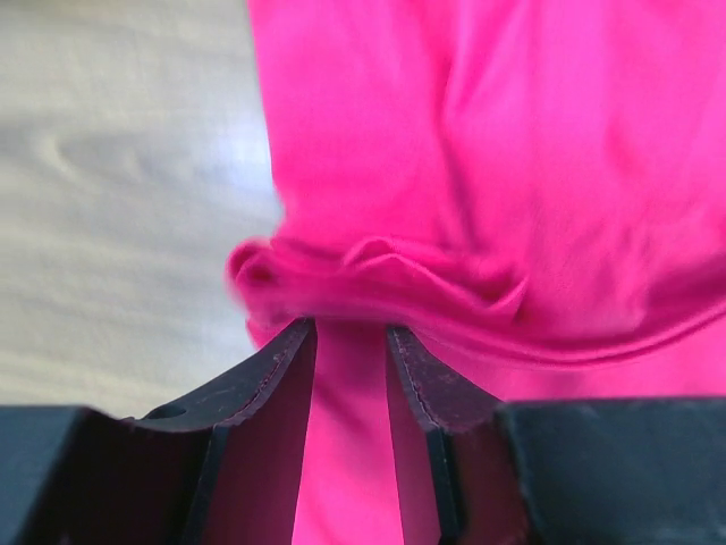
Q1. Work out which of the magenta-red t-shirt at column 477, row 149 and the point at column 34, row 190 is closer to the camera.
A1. magenta-red t-shirt at column 477, row 149

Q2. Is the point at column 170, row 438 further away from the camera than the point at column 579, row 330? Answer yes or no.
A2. no

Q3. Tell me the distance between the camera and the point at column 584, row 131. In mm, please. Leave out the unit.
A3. 149

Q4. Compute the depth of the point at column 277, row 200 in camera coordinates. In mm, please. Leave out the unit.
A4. 172

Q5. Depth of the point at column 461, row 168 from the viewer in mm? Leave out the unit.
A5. 154

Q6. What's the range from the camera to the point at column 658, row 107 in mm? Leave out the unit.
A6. 147

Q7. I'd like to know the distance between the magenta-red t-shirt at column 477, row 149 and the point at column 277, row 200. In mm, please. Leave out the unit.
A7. 77

